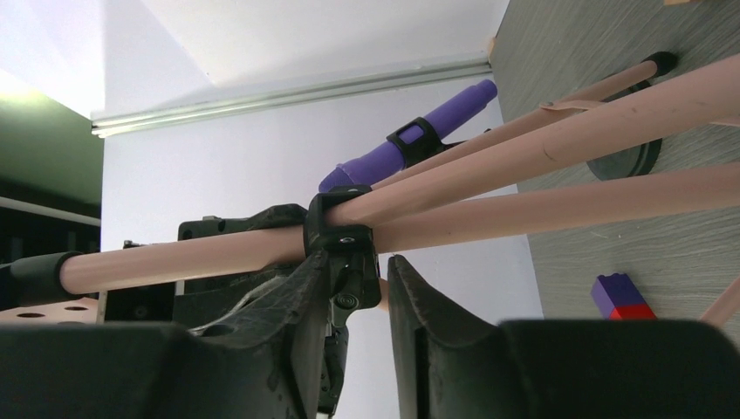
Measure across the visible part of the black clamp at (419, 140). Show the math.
Physical size ≈ 4.4 cm
Edge pixels: (400, 152), (435, 131)
Size in the image = √((435 - 400)² + (152 - 131)²) = 41 px
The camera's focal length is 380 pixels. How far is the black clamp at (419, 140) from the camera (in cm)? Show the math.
Depth = focal length × physical size / size in the image = 380 × 4.4 / 41 = 40.8 cm
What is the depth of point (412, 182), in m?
0.136
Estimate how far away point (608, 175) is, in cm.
39.9
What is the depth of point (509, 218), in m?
0.164
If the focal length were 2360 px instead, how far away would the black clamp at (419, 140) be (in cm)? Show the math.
Depth = focal length × physical size / size in the image = 2360 × 4.4 / 41 = 253.3 cm
